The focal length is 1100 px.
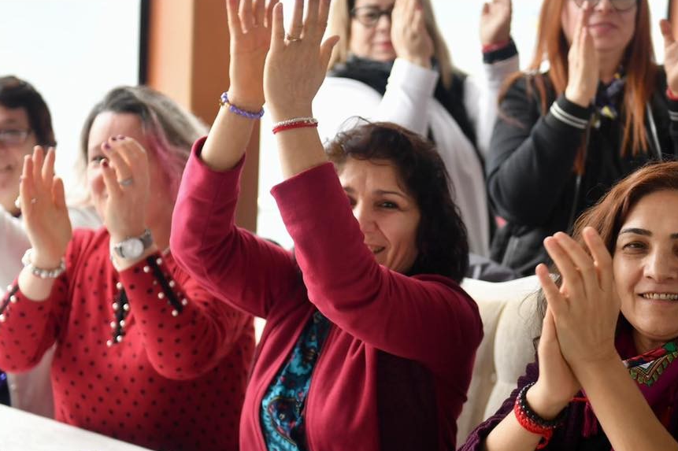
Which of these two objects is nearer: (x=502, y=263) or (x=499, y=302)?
(x=499, y=302)

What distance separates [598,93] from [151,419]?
1446 millimetres

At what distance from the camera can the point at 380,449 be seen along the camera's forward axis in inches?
71.2

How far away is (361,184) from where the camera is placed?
1.93 meters

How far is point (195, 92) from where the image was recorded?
3.93m

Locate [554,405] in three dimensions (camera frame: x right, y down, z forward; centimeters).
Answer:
(28, 23, 142)

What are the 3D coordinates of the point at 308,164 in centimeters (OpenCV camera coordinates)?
(-5, -9, 167)

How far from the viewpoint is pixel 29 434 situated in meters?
2.10

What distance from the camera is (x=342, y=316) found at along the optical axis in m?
1.71

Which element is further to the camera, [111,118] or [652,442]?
[111,118]

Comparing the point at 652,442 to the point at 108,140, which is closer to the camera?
the point at 652,442

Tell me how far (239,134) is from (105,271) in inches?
24.6

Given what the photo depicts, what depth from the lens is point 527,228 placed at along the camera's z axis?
2.89 meters

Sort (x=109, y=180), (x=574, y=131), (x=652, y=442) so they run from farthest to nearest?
1. (x=574, y=131)
2. (x=109, y=180)
3. (x=652, y=442)

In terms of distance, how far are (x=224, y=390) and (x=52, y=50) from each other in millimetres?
2025

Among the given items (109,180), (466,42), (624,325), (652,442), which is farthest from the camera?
(466,42)

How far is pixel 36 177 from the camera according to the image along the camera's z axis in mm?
2252

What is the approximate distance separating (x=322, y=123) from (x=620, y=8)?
35.6 inches

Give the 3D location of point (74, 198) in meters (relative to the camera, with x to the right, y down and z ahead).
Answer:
(-0.64, -0.07, 2.69)

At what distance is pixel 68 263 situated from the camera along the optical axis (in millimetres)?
2387

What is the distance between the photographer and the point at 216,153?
6.03 ft

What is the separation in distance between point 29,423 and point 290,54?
945 mm

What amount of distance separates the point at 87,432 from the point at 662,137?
1588 mm
